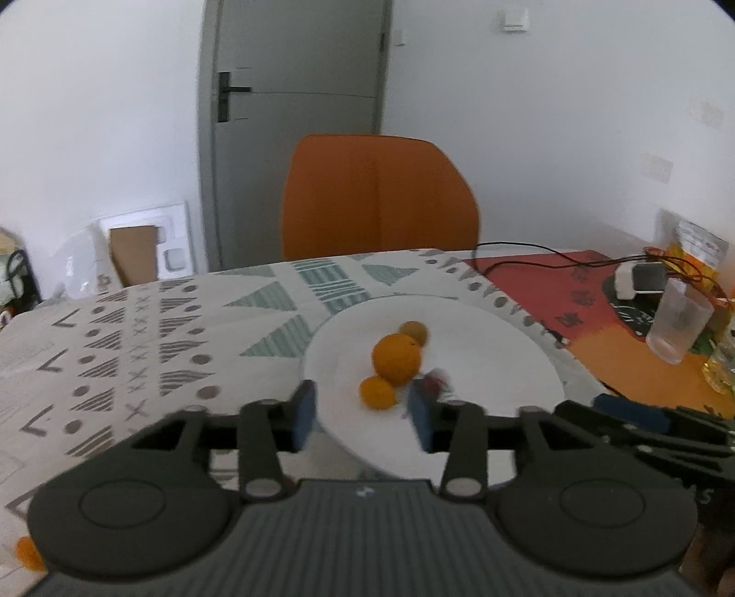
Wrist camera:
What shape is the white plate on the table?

The white plate is round.

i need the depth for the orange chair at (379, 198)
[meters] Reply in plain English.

The camera is separated from the orange chair at (379, 198) by 0.743m.

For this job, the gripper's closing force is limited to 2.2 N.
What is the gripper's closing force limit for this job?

2.2 N

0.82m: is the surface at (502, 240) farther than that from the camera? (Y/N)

Y

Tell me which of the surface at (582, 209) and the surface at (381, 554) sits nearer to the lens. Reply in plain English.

Between the surface at (582, 209) and the surface at (381, 554), the one more in the foreground is the surface at (381, 554).

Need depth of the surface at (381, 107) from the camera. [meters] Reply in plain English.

Relative to the camera, the surface at (381, 107) sits at a depth of 1.491m.

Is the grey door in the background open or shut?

Shut

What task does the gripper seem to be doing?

Handling small items on a plate

